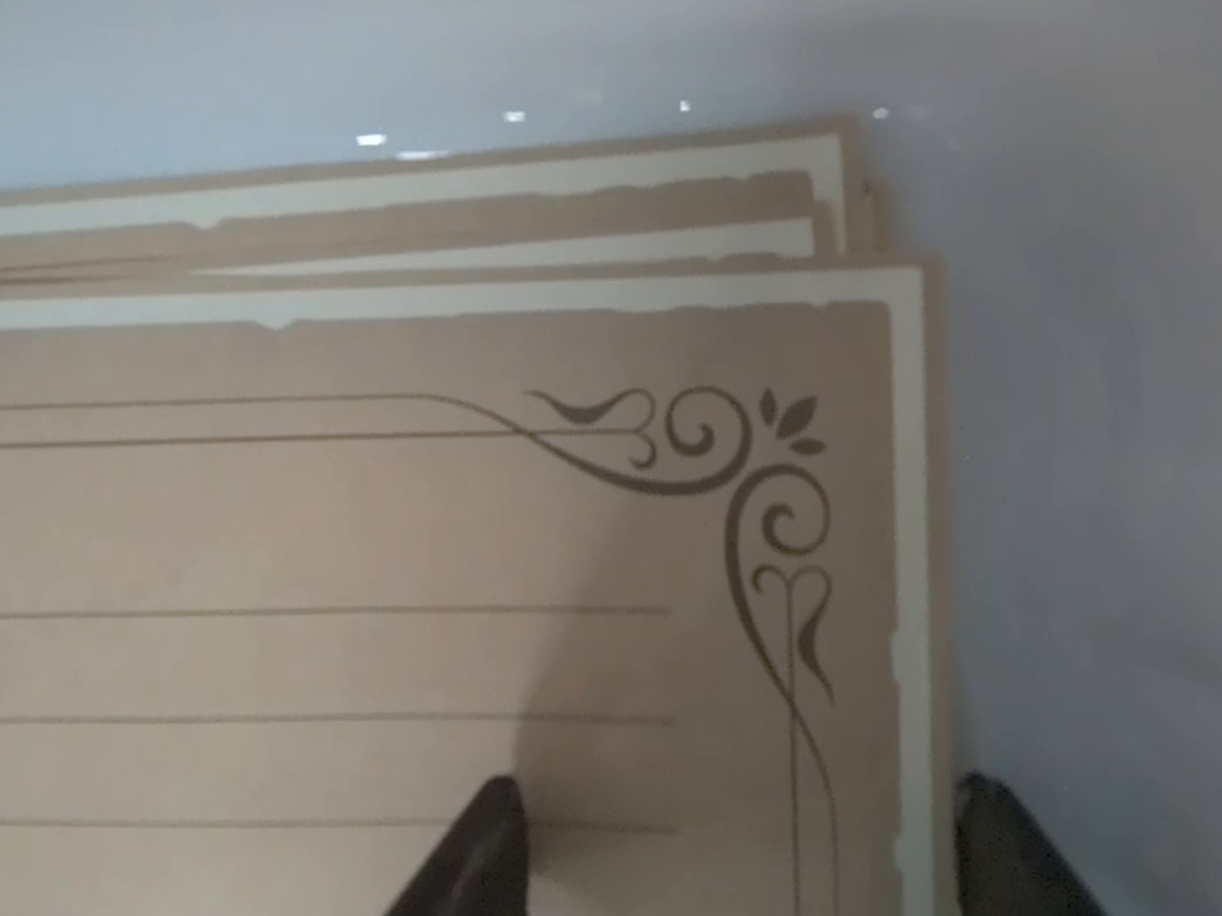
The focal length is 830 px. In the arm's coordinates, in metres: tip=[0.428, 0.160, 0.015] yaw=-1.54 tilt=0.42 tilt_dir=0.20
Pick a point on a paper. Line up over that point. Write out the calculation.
Paper: pixel (84, 619)
Going straight down, the gripper lands at: (741, 813)
Offset right in the picture ≈ -0.077 m
Offset up in the picture ≈ 0.019 m
Picture right, in the arm's axes = (cos(yaw), sin(yaw)) = (cos(-1.54), sin(-1.54)) = (0.031, -1.000)
Picture up, in the arm's axes = (-sin(yaw), cos(yaw)) = (1.000, 0.031)
Move = offset right · picture right + offset up · picture up = -0.077 · (0.031, -1.000) + 0.019 · (1.000, 0.031) = (0.017, 0.078) m
New position = tip + move = (0.428, 0.160) + (0.017, 0.078) = (0.445, 0.238) m
Length of the move = √(0.017² + 0.078²) = 0.080 m
Already lined up (within 0.02 m)? 0.080 ≥ 0.02, so no
